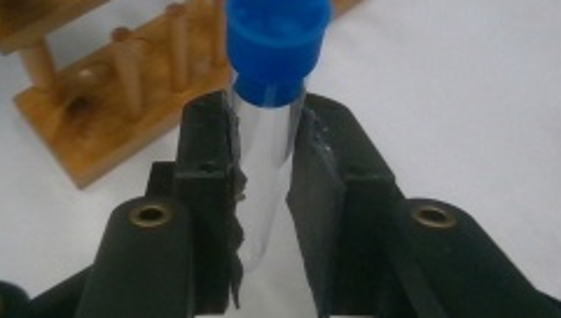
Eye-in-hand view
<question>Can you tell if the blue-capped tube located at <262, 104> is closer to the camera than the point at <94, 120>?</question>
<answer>Yes.</answer>
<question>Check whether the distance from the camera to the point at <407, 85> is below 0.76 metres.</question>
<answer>Yes.</answer>
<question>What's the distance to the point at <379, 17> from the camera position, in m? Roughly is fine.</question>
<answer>About 0.35 metres.</answer>
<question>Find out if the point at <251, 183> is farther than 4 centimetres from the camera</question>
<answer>Yes.</answer>
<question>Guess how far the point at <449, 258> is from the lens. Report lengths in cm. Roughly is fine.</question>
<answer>About 7 centimetres.</answer>
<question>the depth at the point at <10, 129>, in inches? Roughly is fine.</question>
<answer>About 11 inches.</answer>
